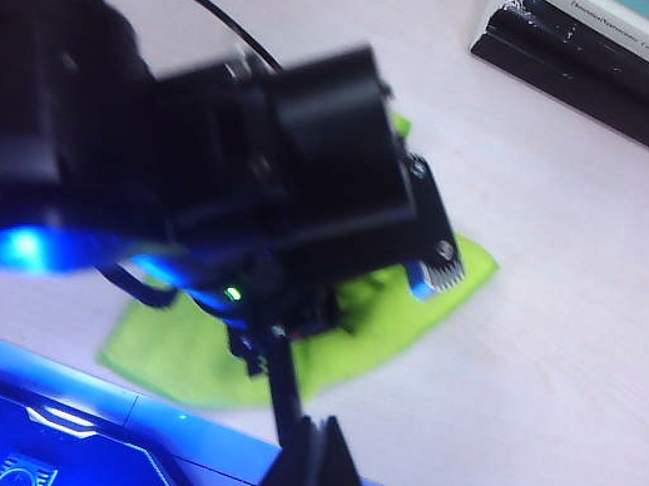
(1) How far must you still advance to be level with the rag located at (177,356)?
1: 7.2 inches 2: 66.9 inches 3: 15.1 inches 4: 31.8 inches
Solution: 1
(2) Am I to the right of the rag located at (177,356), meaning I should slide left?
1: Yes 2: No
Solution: 1
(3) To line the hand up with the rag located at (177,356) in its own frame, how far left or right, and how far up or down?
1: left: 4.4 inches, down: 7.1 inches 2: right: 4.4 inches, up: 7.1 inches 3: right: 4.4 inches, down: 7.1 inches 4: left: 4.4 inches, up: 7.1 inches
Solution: 1
